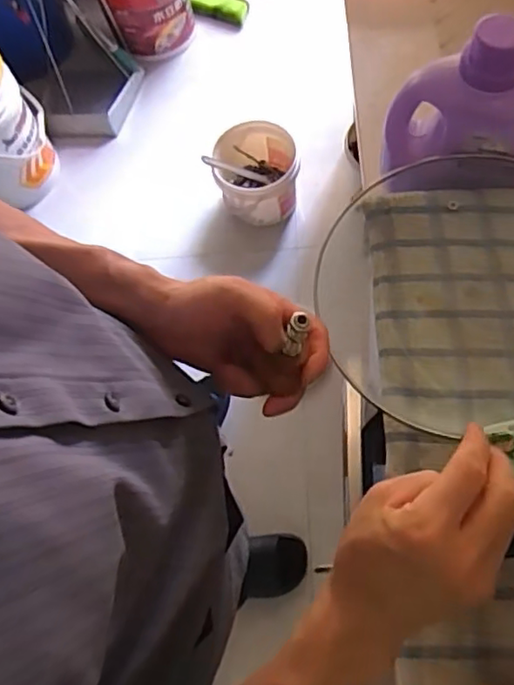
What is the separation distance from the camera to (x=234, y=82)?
78.00 inches

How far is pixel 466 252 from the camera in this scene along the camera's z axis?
55.8 cm

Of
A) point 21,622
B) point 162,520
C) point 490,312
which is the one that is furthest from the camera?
point 490,312

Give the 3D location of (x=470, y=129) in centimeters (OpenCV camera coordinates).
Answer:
(20.8, -20.9, 54.7)

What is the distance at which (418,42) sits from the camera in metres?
0.920

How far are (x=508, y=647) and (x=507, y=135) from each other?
17.08 inches

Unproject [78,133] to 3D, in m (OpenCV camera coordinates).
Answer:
(-0.531, -0.637, 1.829)

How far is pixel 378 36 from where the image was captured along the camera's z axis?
85.3 cm

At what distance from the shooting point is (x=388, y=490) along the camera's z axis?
37.4 centimetres

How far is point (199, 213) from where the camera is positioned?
76.32 inches

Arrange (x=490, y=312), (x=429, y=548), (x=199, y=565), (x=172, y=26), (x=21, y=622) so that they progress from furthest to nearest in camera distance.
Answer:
(x=172, y=26)
(x=490, y=312)
(x=199, y=565)
(x=429, y=548)
(x=21, y=622)

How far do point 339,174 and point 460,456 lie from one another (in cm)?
139.5

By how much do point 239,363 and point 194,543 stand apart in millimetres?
126

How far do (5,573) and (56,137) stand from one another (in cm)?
177.9

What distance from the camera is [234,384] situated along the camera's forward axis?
0.479m

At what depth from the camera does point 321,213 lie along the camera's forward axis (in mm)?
1651

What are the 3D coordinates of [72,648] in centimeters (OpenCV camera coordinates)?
(-7.5, 12.6, 28.2)

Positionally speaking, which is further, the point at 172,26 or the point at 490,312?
the point at 172,26

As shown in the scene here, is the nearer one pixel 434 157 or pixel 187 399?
pixel 187 399

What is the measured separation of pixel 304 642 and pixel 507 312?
32.9 cm

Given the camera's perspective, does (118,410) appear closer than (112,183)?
Yes

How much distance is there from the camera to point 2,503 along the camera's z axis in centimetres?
26.7

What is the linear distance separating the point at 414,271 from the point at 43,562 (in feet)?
1.316
